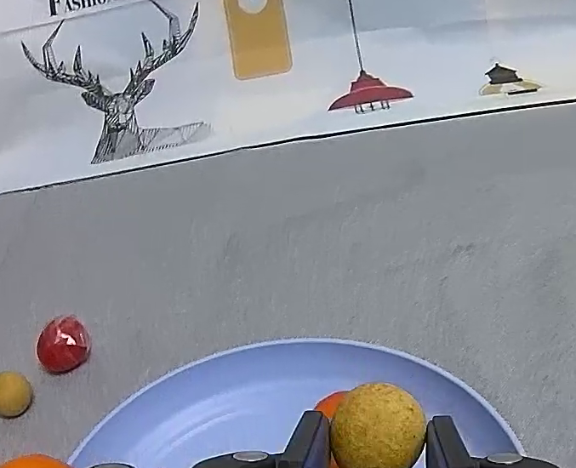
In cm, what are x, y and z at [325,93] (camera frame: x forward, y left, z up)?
(62.8, -3.5, 14.1)

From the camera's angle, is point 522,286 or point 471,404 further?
point 522,286

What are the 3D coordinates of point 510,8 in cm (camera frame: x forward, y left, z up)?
(61.0, -22.5, 24.0)

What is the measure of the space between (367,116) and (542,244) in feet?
0.827

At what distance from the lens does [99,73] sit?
652 mm

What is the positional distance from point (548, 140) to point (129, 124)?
410 millimetres

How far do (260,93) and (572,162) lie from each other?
0.321 meters

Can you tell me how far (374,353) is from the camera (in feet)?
0.943

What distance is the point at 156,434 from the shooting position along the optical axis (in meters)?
0.286

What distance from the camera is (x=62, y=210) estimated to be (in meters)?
0.528

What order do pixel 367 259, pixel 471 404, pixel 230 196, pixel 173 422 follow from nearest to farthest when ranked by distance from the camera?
pixel 471 404 → pixel 173 422 → pixel 367 259 → pixel 230 196

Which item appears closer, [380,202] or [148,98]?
[380,202]

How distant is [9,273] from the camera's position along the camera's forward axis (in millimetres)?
458

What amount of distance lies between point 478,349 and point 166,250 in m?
0.234

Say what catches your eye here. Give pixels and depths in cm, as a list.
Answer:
- small yellow-brown round fruit [378, 433]: 13.2 cm

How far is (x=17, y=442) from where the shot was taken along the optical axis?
0.310 m

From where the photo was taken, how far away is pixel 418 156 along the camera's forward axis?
19.59 inches

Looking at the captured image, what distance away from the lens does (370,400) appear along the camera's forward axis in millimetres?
139
